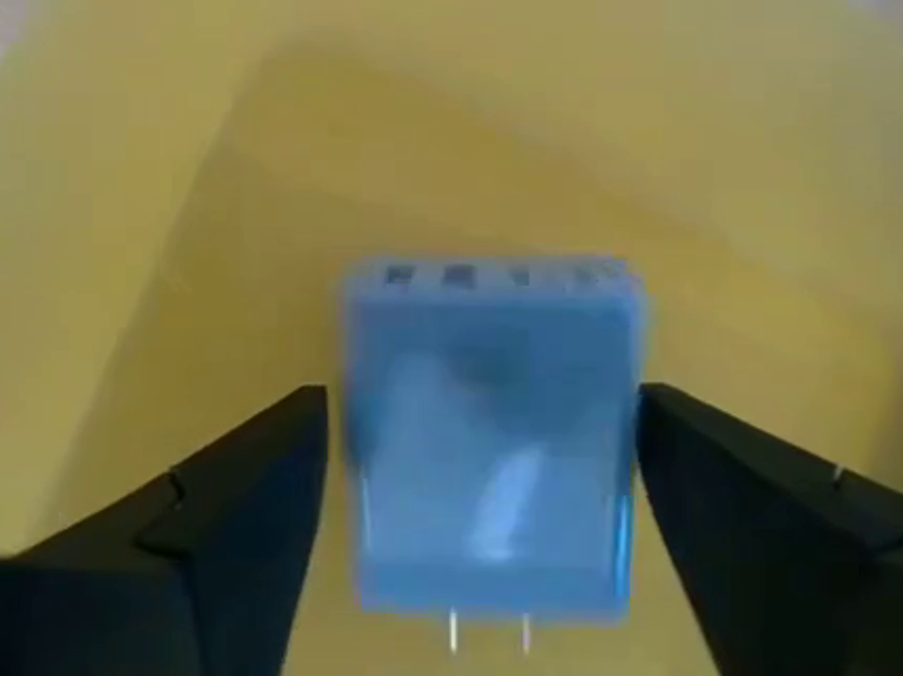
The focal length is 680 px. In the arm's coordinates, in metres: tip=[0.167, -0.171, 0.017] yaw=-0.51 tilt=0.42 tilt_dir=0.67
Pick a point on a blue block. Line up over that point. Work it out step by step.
Blue block: pixel (488, 435)
Where the gripper would land: (494, 418)
Gap right in the image ~ -0.005 m
Gap up in the image ~ 0.001 m
Image right, in the arm's axes = (cos(yaw), sin(yaw)) = (cos(-0.51), sin(-0.51)) = (0.873, -0.488)
Image up, in the arm's axes = (-sin(yaw), cos(yaw)) = (0.488, 0.873)
Move = gap right * image right + gap up * image up = -0.005 * (0.873, -0.488) + 0.001 * (0.488, 0.873) = (-0.004, 0.003) m
Target = tip + move = (0.167, -0.171) + (-0.004, 0.003) = (0.163, -0.168) m
Length of the move = sqrt((-0.004)**2 + 0.003**2) = 0.005 m
Already lined up (within 0.02 m)? 0.005 < 0.02, so yes
